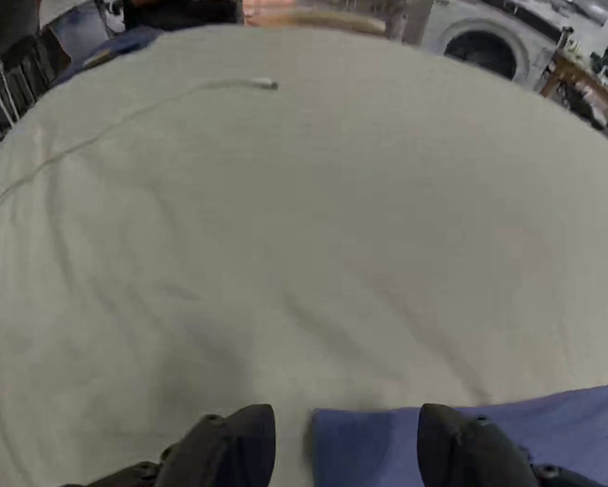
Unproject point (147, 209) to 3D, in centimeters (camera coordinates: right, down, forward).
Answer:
(-12.4, -3.0, 19.3)

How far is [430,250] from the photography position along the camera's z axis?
180mm

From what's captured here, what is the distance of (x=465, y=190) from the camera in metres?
0.219

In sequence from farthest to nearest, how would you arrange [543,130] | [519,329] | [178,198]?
1. [543,130]
2. [178,198]
3. [519,329]

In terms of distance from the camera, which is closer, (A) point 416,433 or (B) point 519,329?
(A) point 416,433

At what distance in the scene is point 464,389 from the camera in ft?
0.418

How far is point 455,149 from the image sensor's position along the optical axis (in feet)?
0.834

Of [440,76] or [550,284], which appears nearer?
[550,284]

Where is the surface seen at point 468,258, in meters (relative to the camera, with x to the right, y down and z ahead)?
(0.125, 0.008, 0.178)

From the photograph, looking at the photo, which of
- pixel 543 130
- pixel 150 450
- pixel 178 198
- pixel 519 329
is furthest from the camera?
pixel 543 130

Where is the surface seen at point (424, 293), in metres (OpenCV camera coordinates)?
(0.080, 0.032, 0.162)

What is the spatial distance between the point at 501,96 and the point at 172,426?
27.00 inches

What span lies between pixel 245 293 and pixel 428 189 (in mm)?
173

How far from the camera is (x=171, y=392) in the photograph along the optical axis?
0.413 ft

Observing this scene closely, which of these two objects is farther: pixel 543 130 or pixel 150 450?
pixel 543 130

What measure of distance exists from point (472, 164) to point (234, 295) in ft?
0.868

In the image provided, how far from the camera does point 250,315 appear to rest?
15.2 cm

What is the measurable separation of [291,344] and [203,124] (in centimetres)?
23.5

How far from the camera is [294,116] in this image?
263 millimetres

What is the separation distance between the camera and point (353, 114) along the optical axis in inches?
10.72

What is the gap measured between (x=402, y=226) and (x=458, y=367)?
109 millimetres

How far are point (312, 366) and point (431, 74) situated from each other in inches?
19.74

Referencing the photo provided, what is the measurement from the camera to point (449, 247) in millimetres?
182
